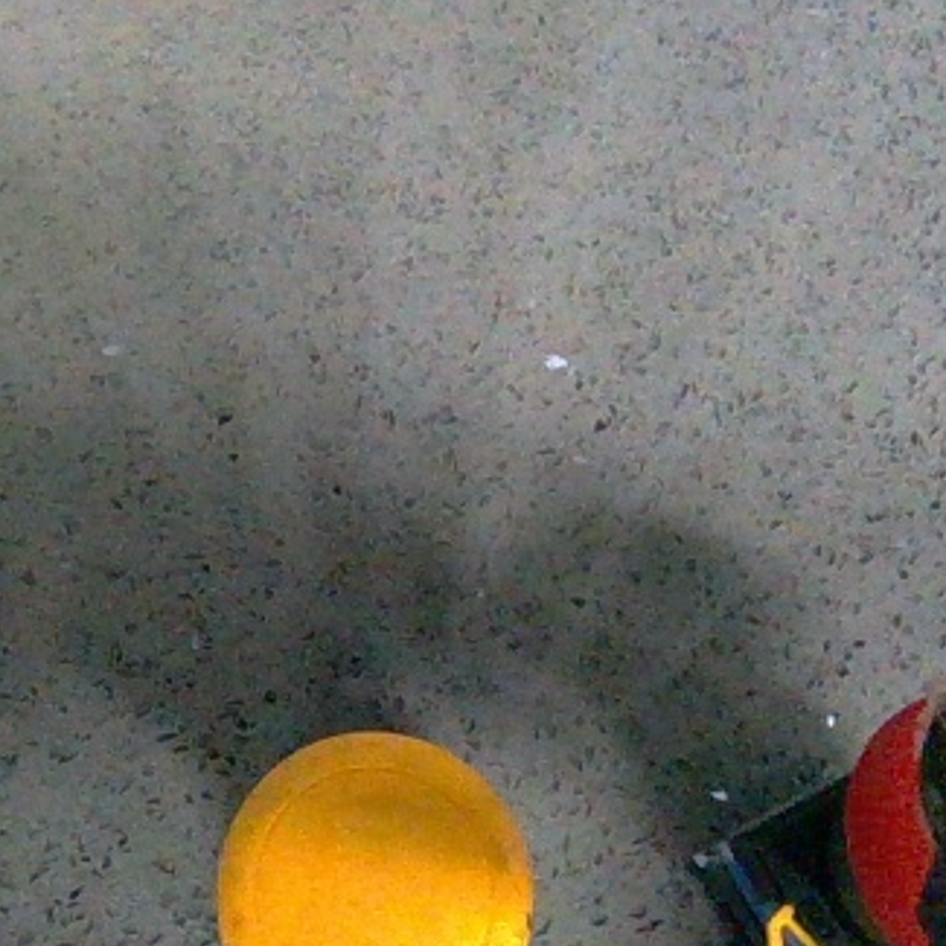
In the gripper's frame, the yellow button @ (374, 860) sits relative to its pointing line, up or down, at 37 mm down.
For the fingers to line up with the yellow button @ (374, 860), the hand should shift 5 mm to the left.
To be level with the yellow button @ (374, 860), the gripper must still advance 18 mm.
